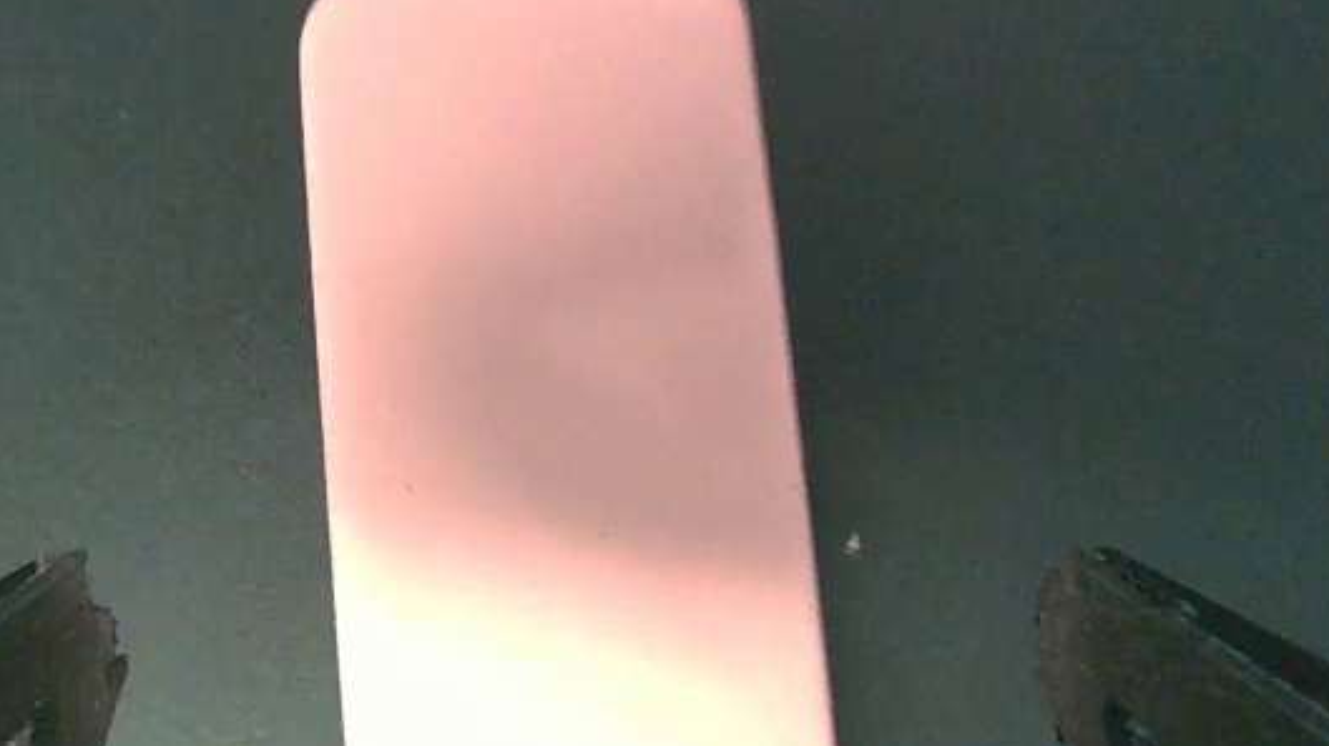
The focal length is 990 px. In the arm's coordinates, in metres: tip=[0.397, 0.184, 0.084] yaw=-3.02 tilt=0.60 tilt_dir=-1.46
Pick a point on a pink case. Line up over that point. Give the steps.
Pink case: at (576, 611)
Going straight down, the gripper lands at: (572, 543)
Offset right in the picture ≈ 0.001 m
Offset up in the picture ≈ -0.009 m
Picture right, in the arm's axes = (cos(yaw), sin(yaw)) = (cos(-3.02), sin(-3.02)) = (-0.993, -0.121)
Picture up, in the arm's axes = (-sin(yaw), cos(yaw)) = (0.121, -0.993)
Move = offset right × picture right + offset up × picture up = 0.001 × (-0.993, -0.121) + (-0.009) × (0.121, -0.993) = (-0.002, 0.009) m
Goal = tip + move = (0.397, 0.184) + (-0.002, 0.009) = (0.395, 0.193) m
Distance to move = √((-0.002)² + 0.009²) = 0.009 m
Already lined up (within 0.02 m)? 0.009 < 0.02, so yes
